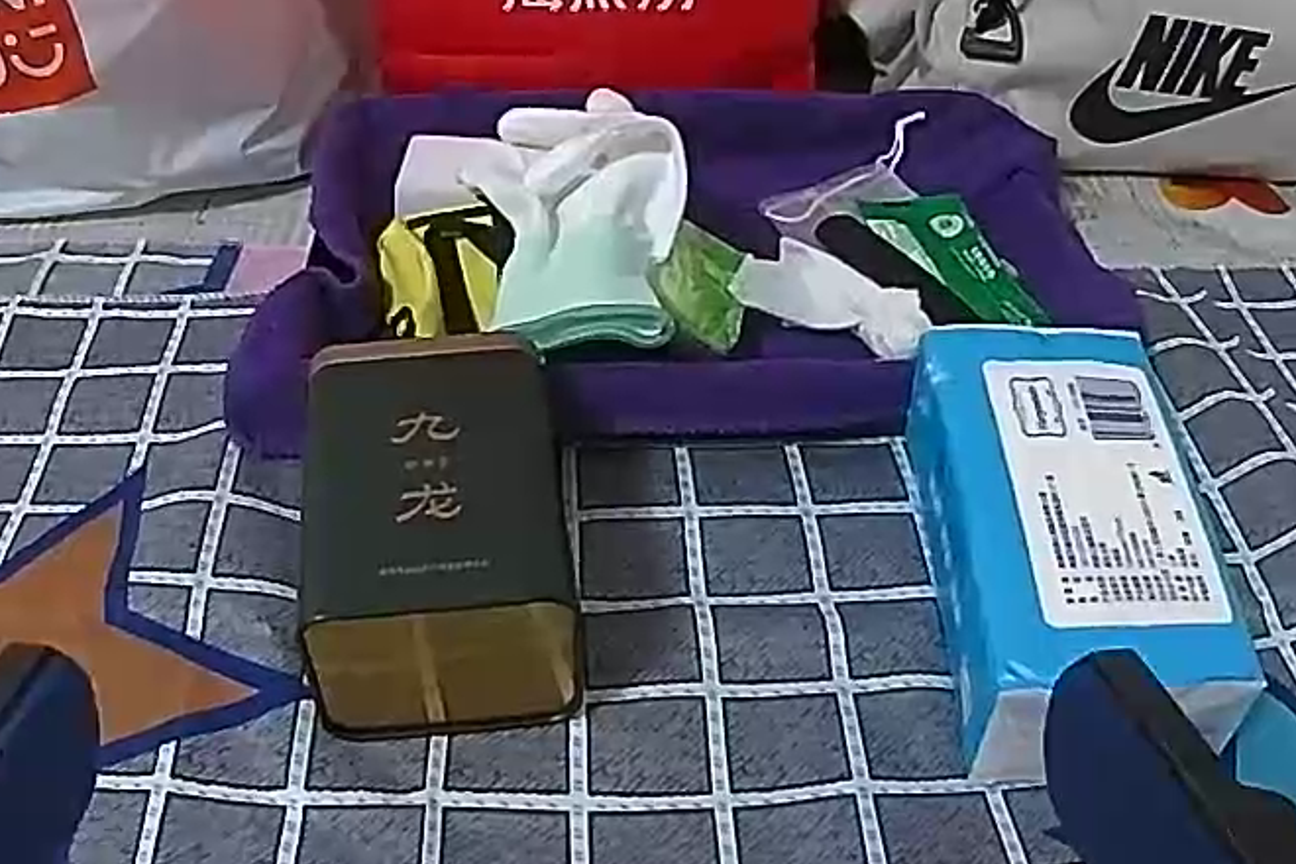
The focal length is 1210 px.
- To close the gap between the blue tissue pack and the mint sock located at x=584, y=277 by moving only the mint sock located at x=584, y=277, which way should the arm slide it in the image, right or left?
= right
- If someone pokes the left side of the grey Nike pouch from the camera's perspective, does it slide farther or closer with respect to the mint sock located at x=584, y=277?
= farther
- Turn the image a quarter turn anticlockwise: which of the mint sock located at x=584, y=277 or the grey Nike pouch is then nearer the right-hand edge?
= the mint sock
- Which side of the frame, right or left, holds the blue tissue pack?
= right
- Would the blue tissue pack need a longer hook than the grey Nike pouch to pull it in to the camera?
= no
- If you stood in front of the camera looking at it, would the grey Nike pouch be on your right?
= no
